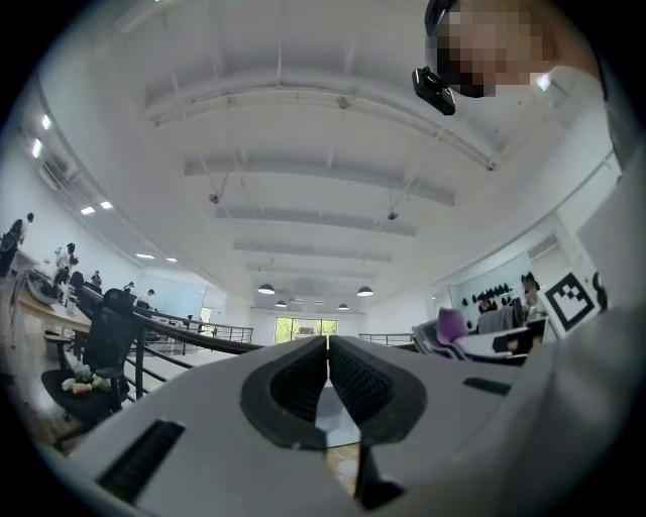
### what is distance of the point at (332,117) to the camera
Give it in feet. Return JSON.
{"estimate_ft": 5.7}

### Quick one: depth of the point at (333,307), in feet? Return JSON.
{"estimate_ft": 22.2}

### How far does the camera sit from the point at (268,189), in feet? Return JSON.
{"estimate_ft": 9.9}

### Can you tell me which is farther away, the point at (240,153) or the point at (458,218)? Return JSON.
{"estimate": "point at (458,218)"}

